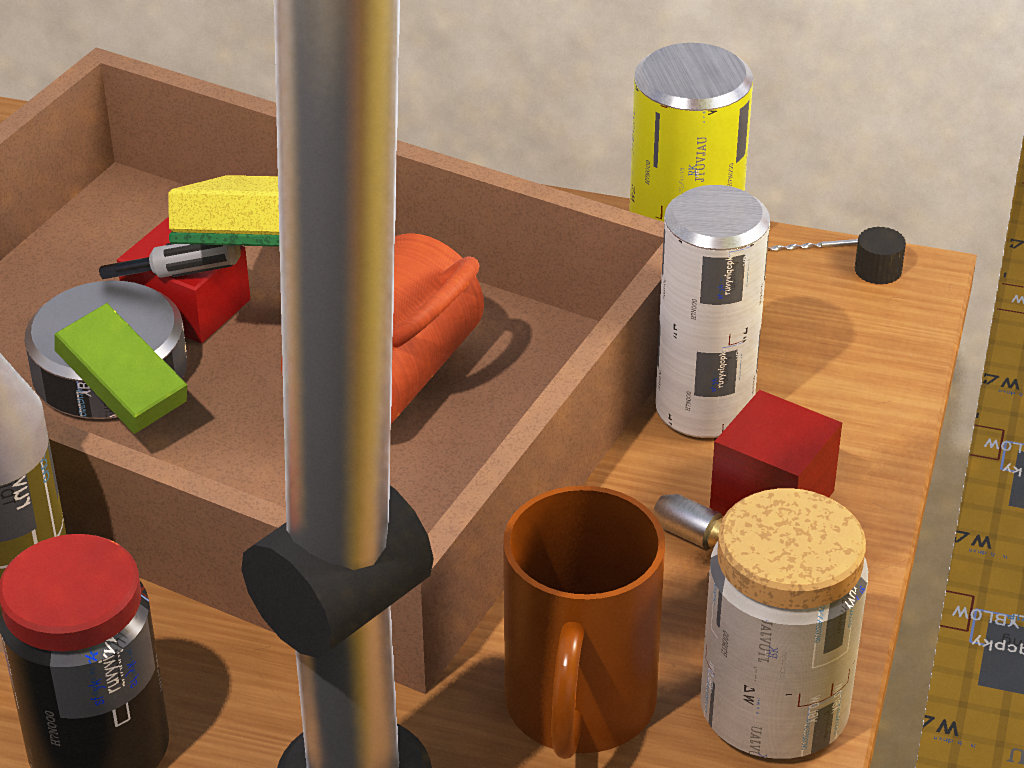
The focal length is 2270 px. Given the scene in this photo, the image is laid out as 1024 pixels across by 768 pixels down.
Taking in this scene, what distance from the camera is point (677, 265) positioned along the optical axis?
114.5 cm

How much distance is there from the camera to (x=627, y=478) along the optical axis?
1.191 m

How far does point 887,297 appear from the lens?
1.306m

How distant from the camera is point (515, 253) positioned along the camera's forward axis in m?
1.286

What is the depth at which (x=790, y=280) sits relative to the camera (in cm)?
131.8

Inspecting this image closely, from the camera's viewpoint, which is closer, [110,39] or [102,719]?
[102,719]

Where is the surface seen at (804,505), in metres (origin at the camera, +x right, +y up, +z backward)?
(0.130, -0.054, -1.009)

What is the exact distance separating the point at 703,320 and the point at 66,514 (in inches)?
13.21

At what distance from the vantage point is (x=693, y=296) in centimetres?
115.0

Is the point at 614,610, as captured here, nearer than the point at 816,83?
Yes

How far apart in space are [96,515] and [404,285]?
206 mm

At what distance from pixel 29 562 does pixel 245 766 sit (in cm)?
14.3

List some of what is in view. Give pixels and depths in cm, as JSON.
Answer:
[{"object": "mug", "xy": [582, 631], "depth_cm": 99.1}, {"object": "sponge", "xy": [226, 212], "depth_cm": 117.5}]

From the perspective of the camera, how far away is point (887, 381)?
1249 mm

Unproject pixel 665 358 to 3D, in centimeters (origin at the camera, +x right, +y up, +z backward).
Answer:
(8.0, 1.3, -119.1)

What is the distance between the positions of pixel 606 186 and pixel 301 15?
1054mm

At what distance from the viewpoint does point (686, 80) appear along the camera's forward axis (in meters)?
1.257

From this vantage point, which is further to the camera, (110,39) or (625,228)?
(110,39)
